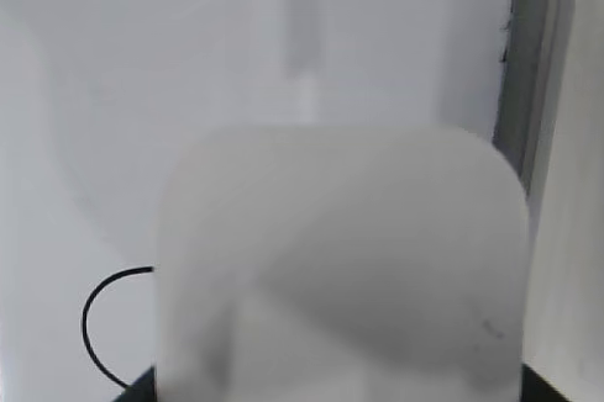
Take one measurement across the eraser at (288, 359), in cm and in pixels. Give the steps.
Physical size ≈ 6.0 cm
Endpoints: (157, 359), (520, 360)
Apparent size = √((520 - 157)² + (360 - 359)²) = 363 px
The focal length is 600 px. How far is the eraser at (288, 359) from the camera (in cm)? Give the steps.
Depth = focal length · physical size / apparent size = 600 · 6.0 / 363 = 9.9 cm
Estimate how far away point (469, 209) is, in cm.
9.7
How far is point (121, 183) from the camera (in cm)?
21.3
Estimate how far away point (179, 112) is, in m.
0.204
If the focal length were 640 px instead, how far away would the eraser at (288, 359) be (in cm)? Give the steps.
Depth = focal length · physical size / apparent size = 640 · 6.0 / 363 = 10.6 cm
